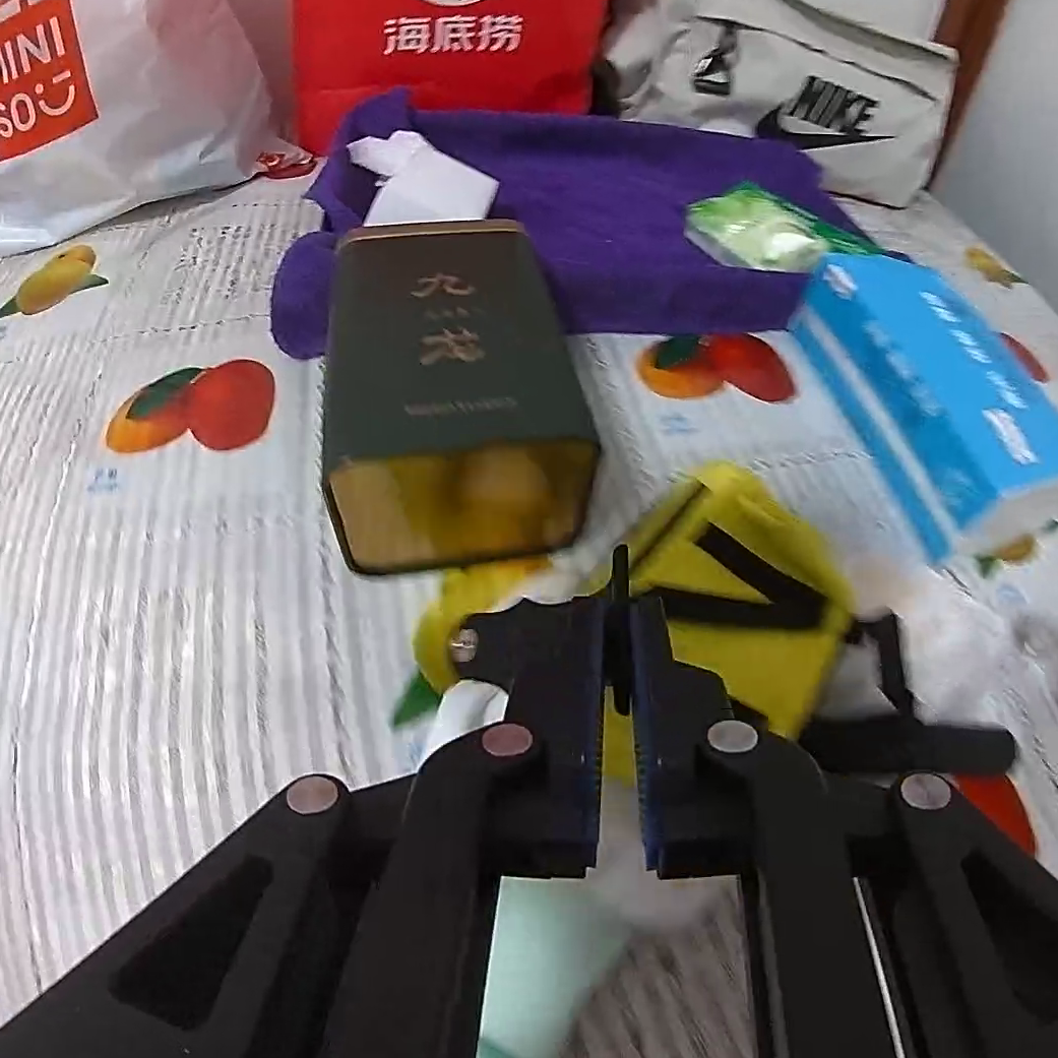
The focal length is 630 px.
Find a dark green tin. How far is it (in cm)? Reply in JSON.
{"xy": [450, 382], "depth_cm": 17.5}
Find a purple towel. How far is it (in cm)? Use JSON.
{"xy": [623, 209], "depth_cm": 38.8}
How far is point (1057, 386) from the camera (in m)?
0.38
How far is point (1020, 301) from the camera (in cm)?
47.1
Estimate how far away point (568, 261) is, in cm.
27.2
